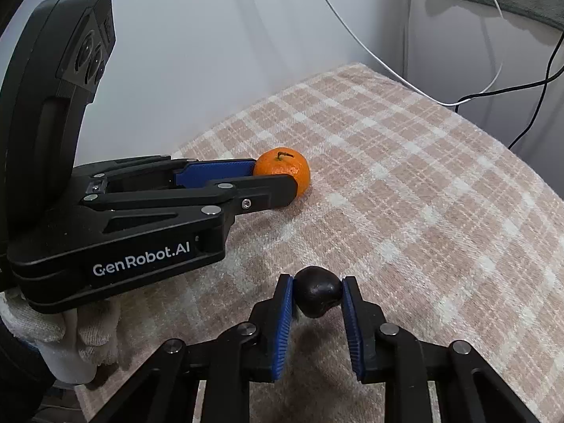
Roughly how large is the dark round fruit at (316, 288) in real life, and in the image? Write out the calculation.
True size ≈ 2.4 cm
Edges: (296, 303), (336, 275)
Size in the image = sqrt((336 - 296)^2 + (303 - 275)^2) = 49 px
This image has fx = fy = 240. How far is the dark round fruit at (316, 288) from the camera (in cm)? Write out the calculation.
Depth = focal length * true size / size in the image = 240 * 2.4 / 49 = 11.8 cm
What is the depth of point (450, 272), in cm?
12.1
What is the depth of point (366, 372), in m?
0.063
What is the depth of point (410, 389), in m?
0.050
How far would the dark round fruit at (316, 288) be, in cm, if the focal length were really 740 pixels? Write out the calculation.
Depth = focal length * true size / size in the image = 740 * 2.4 / 49 = 36.2 cm
